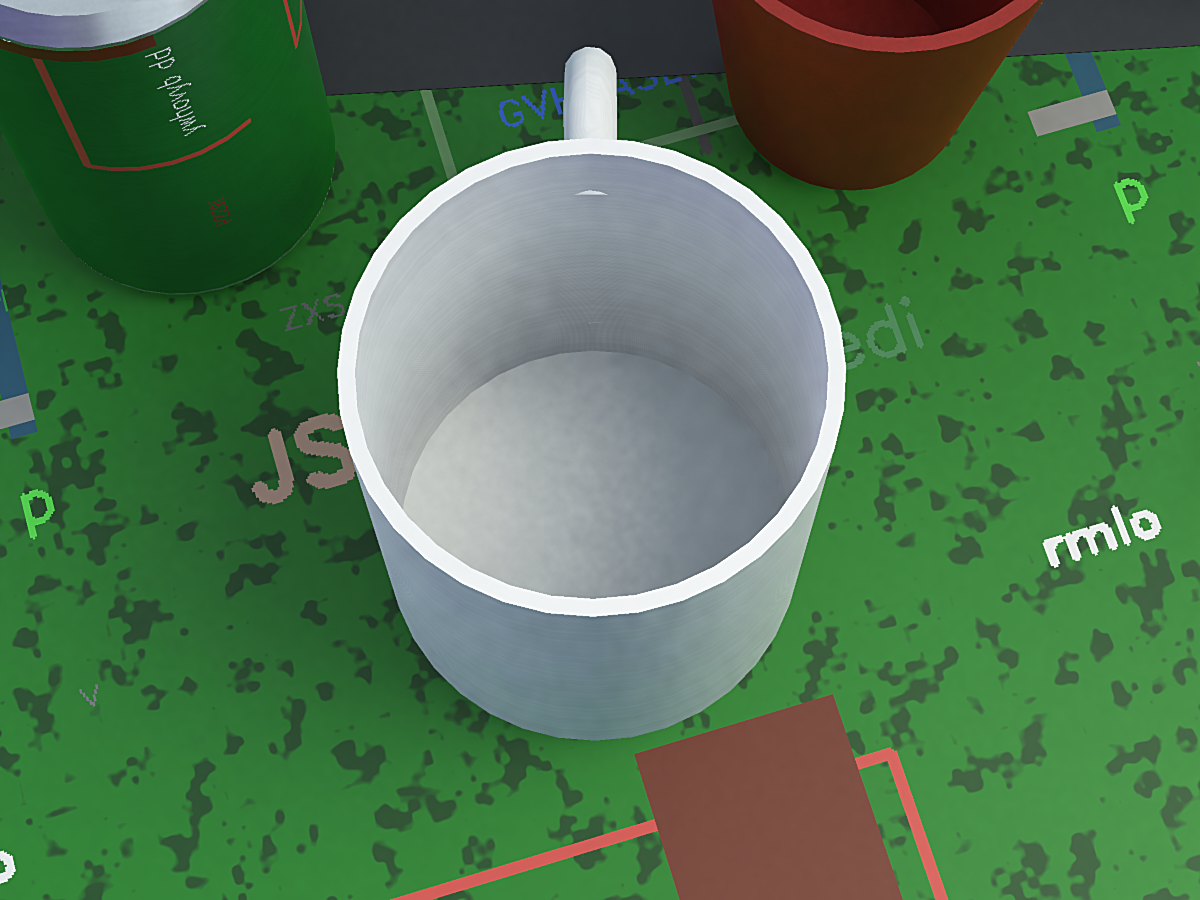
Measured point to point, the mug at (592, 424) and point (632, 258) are 5.6 cm apart.
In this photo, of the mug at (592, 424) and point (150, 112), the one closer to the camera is point (150, 112).
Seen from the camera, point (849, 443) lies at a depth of 52.3 cm.
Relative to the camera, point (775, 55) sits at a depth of 47.6 cm.
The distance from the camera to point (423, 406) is 49.9 cm.
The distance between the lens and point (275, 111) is 47.8 cm.
